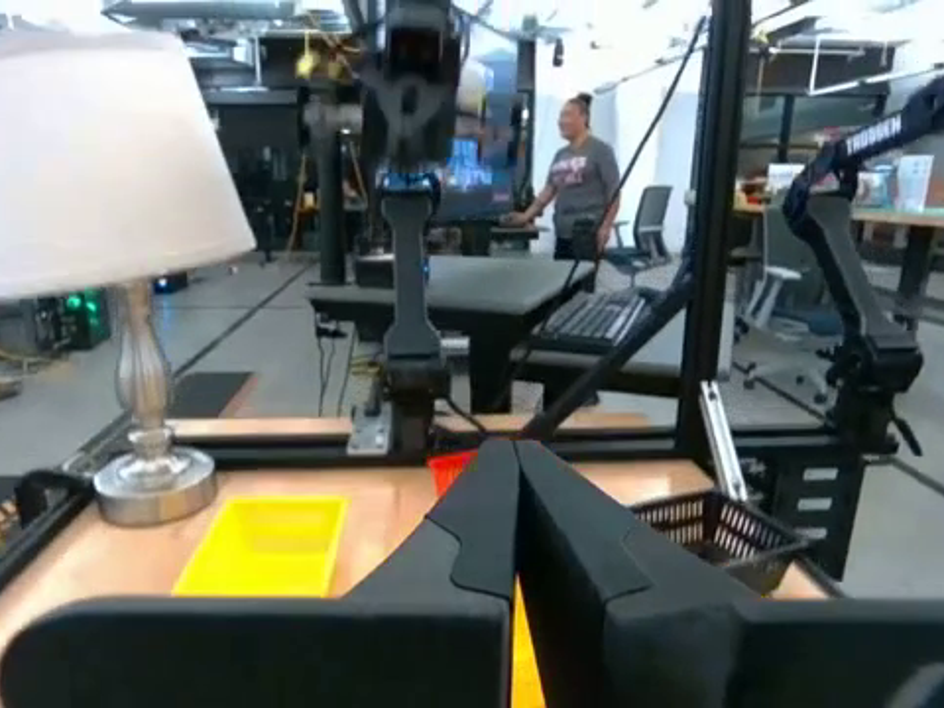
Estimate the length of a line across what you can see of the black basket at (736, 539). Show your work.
Physical span: about 11.6 cm
Edge pixels: (671, 497), (786, 569)
Apparent span = sqrt((786 - 671)^2 + (569 - 497)^2) = 136 px
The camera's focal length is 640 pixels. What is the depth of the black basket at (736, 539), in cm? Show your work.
Distance from the camera = focal length * physical span / apparent span = 640 * 11.6 / 136 = 54.6 cm
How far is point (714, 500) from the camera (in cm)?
63.0
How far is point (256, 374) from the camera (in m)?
3.824
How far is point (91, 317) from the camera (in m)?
4.486
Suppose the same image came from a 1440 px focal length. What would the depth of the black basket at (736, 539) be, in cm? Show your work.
Distance from the camera = focal length * physical span / apparent span = 1440 * 11.6 / 136 = 122.8 cm
